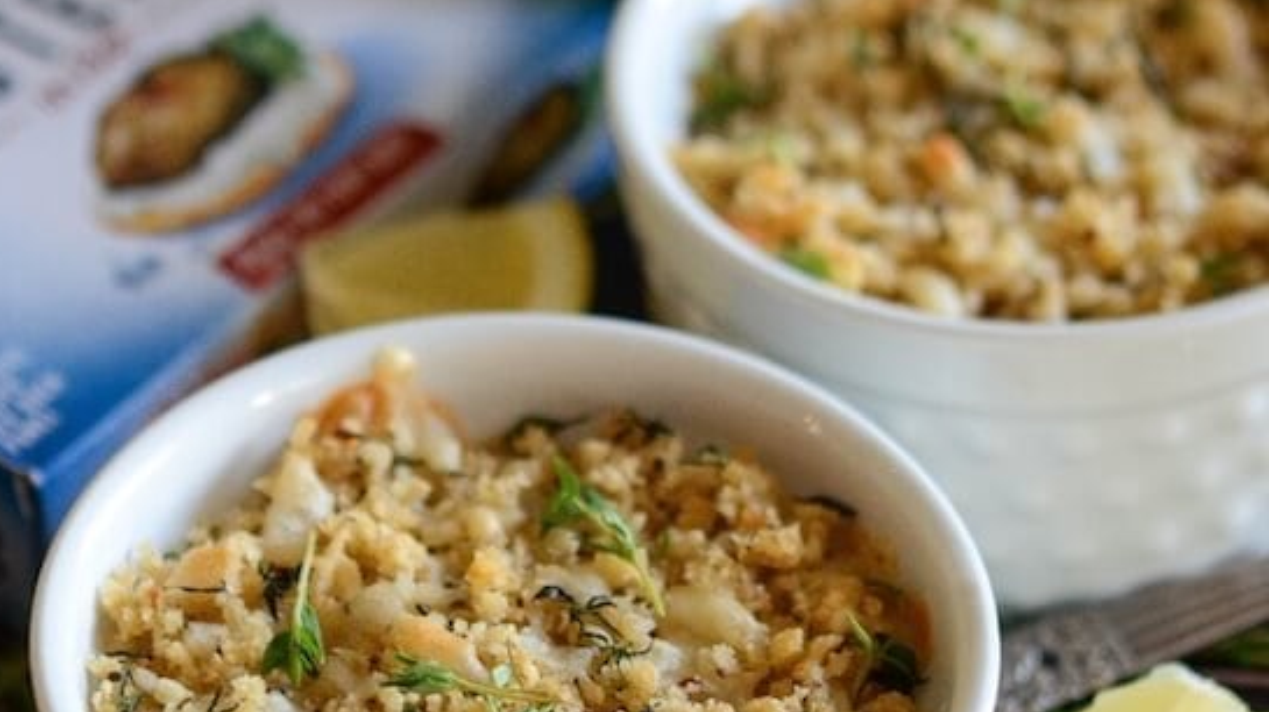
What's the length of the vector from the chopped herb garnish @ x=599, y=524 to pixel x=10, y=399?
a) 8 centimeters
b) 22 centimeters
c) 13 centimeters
a) 8 centimeters
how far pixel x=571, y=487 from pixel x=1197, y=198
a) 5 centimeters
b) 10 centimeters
b) 10 centimeters
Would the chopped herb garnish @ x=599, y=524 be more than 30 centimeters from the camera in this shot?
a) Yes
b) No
a) Yes
